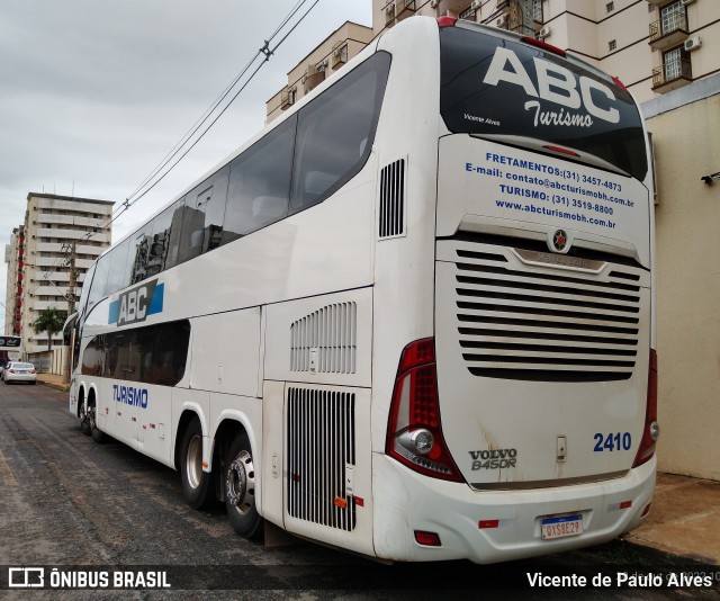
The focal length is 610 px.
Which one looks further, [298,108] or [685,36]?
[685,36]

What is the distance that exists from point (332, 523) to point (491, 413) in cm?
132

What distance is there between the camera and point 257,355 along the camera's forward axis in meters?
5.48

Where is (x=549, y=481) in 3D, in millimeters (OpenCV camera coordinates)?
(1264, 1204, 4051)

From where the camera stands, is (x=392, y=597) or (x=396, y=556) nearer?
(x=396, y=556)

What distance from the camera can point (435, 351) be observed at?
12.3 ft

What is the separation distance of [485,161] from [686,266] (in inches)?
198

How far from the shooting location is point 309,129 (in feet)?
17.2

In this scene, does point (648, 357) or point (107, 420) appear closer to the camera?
point (648, 357)

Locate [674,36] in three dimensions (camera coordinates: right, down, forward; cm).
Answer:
(1623, -1361, 3134)

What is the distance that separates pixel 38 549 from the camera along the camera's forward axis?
529cm

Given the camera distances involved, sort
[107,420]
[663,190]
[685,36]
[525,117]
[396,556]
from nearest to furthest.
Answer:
[396,556] → [525,117] → [663,190] → [107,420] → [685,36]

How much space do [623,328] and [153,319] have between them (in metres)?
6.30

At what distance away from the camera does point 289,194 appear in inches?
210

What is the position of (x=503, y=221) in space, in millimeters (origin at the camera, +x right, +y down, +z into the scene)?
(956, -528, 4047)

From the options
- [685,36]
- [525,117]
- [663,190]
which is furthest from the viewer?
[685,36]

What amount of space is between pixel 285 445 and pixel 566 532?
6.98ft

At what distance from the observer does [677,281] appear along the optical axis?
7863 millimetres

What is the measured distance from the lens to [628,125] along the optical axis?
16.3 feet

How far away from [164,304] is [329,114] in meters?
4.22

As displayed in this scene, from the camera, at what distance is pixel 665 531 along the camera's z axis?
555cm

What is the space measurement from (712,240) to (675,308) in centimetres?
96

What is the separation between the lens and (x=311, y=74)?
44.5m
